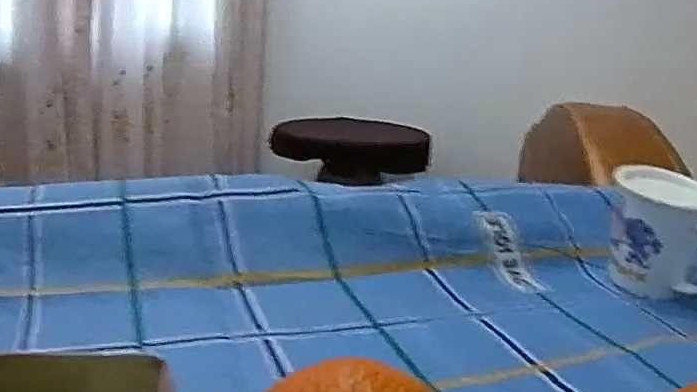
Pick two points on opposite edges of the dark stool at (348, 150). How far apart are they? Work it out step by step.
Physical size ≈ 58.4 cm
Opposite edges: (269, 142), (429, 160)
Apparent size = √((429 - 269)² + (160 - 142)²) = 161 px
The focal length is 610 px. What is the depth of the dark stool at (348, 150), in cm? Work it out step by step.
Depth = focal length × physical size / apparent size = 610 × 58.4 / 161 = 221.3 cm
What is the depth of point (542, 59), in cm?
238.1
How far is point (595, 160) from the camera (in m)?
1.380
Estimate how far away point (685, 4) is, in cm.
215.5
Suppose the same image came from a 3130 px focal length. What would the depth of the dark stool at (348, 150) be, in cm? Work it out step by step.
Depth = focal length × physical size / apparent size = 3130 × 58.4 / 161 = 1135.4 cm
